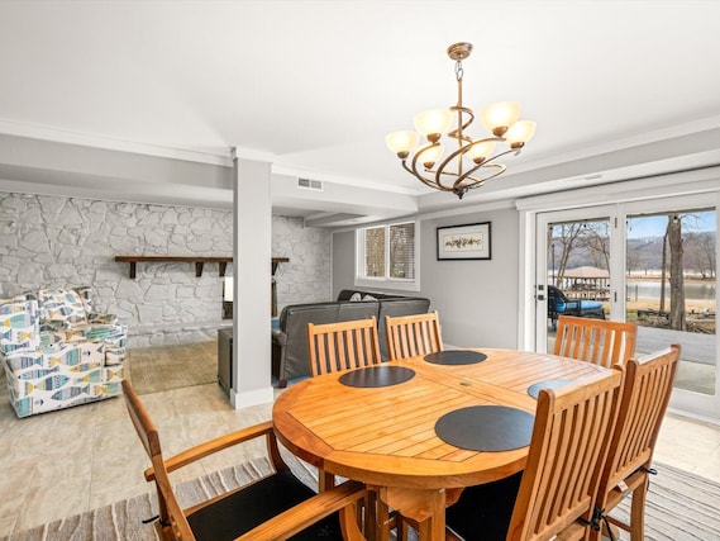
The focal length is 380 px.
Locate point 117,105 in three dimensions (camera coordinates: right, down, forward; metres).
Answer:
(-1.58, -1.07, 2.43)

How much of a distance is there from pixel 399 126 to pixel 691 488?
113 inches

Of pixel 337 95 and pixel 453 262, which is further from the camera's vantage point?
pixel 453 262

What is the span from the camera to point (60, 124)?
107 inches

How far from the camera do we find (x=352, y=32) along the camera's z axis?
5.49ft

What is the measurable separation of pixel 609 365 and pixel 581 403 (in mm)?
1664

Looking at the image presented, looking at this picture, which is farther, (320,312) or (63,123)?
(320,312)

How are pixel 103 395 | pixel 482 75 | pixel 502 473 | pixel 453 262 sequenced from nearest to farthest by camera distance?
pixel 502 473, pixel 482 75, pixel 103 395, pixel 453 262

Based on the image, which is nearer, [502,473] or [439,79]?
[502,473]

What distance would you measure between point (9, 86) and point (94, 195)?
11.2 feet

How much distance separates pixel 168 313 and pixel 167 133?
12.5 ft

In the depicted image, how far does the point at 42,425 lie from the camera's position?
9.84ft

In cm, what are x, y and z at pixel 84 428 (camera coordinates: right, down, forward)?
(-217, 125, 294)

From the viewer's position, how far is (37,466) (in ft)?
7.84

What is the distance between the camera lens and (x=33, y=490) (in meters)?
2.14

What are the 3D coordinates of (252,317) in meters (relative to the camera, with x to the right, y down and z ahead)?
(-0.98, 0.43, 3.43)

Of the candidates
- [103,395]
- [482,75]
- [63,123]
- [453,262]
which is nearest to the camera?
[482,75]

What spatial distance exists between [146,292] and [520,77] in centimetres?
576

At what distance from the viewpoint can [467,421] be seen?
143 cm

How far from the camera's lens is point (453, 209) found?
510 cm

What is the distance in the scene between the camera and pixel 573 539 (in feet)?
4.07

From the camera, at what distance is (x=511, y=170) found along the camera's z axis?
3809 millimetres

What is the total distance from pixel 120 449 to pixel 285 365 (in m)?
1.57
